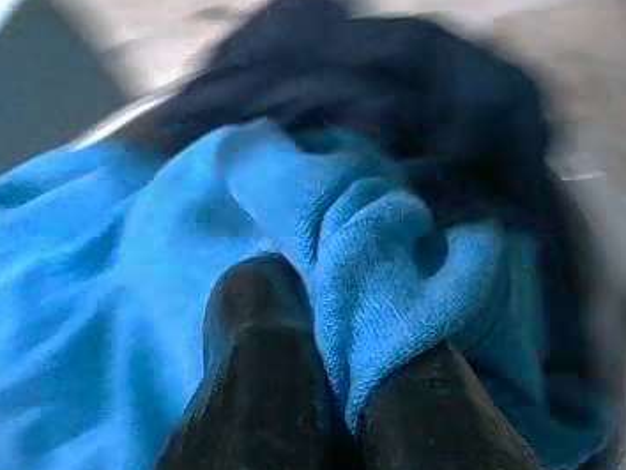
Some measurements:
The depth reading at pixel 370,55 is three hundred twenty-nine millimetres.
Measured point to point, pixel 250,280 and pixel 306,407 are twenty-one millimetres apart.
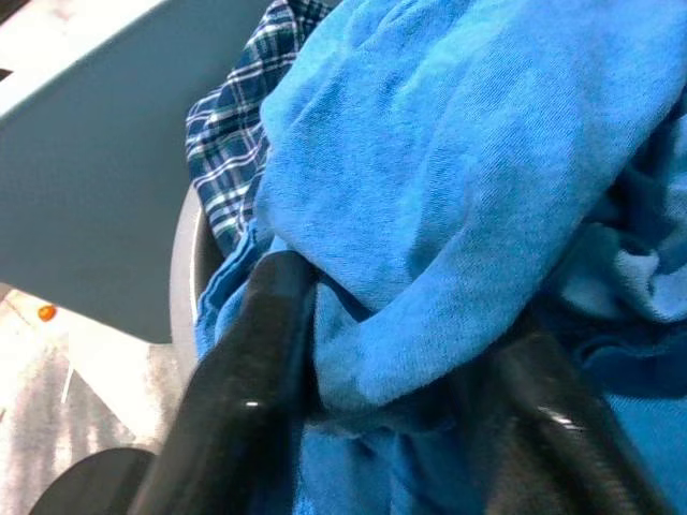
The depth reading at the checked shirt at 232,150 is two hundred seven millimetres.
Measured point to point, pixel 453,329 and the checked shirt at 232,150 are one hundred seventy-three millimetres apart.
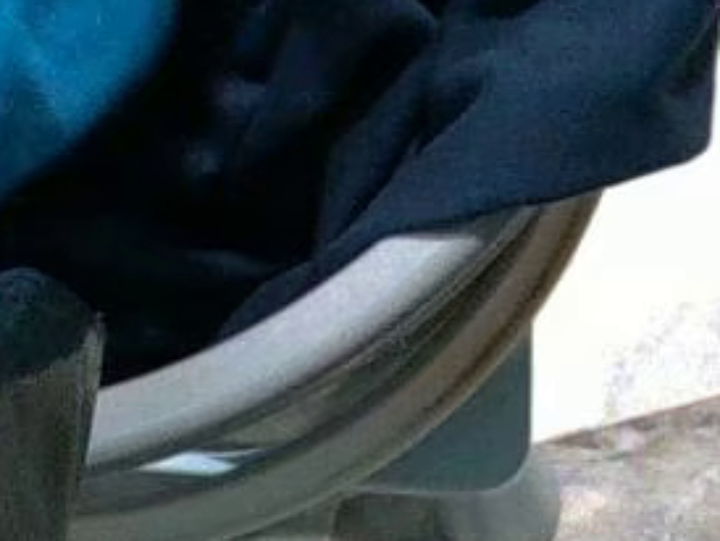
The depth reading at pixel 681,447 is seven hundred twenty-seven millimetres.
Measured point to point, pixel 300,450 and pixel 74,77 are one hundred thirty-six millimetres apart.
